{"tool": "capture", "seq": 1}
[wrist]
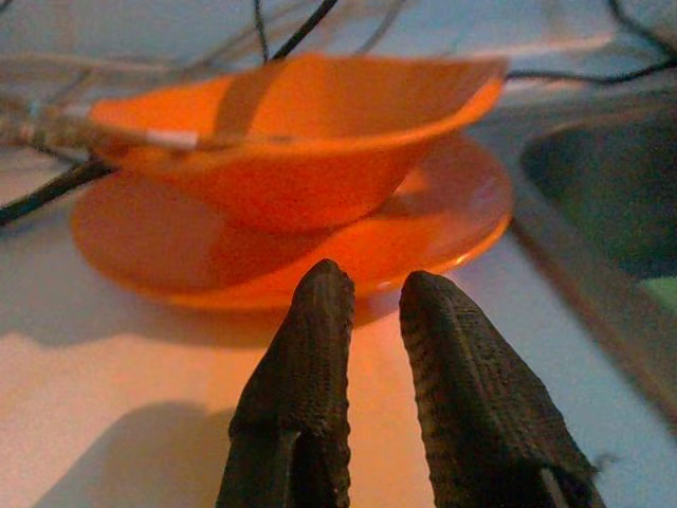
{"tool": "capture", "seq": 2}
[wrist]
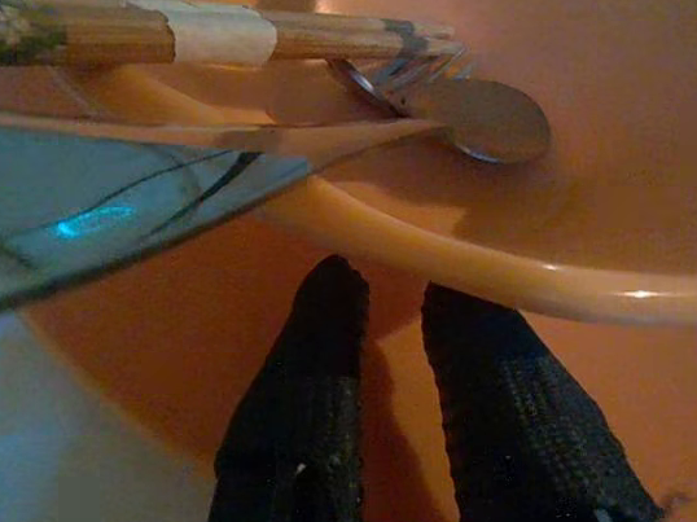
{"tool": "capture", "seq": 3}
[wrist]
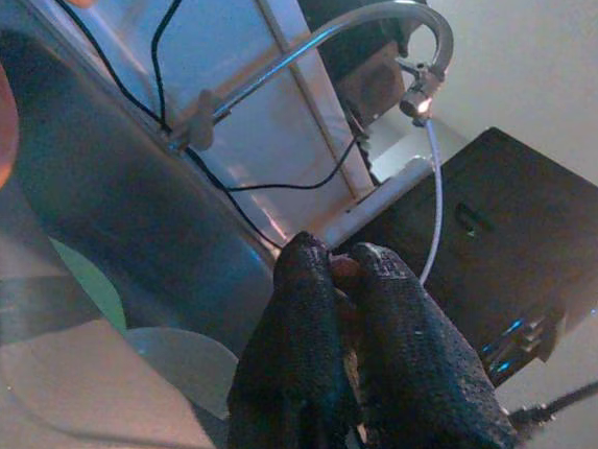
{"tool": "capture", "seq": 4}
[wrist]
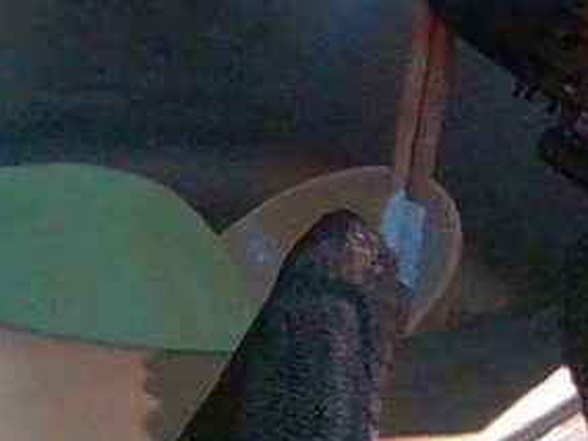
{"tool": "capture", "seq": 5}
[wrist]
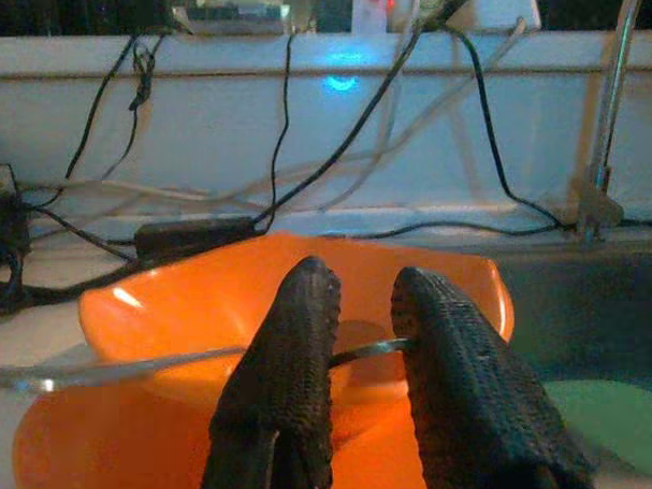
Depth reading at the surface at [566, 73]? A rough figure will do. Around 20 inches.
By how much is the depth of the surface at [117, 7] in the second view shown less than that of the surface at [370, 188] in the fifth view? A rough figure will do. 19 inches.
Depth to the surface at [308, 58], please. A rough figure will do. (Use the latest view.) Around 19 inches.
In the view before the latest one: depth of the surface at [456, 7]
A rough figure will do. Around 8 inches.
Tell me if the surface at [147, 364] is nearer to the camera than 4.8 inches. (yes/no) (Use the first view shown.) No.
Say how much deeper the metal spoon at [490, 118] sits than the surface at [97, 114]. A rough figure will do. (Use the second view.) Around 3 inches.
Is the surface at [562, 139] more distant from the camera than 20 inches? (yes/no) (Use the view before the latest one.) No.
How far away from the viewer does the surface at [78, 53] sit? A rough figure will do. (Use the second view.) Around 3 inches.
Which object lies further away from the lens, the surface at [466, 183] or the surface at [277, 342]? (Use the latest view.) The surface at [466, 183].
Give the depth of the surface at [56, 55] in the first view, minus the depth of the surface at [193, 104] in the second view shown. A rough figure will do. 11 inches.
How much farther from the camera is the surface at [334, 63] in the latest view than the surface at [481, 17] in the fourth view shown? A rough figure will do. 12 inches.
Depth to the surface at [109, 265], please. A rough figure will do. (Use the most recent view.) Around 18 inches.
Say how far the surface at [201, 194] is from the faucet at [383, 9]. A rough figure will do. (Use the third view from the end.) Around 13 inches.
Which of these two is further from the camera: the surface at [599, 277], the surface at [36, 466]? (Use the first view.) The surface at [599, 277].
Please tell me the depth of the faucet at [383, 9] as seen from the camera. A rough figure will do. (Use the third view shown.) Around 19 inches.
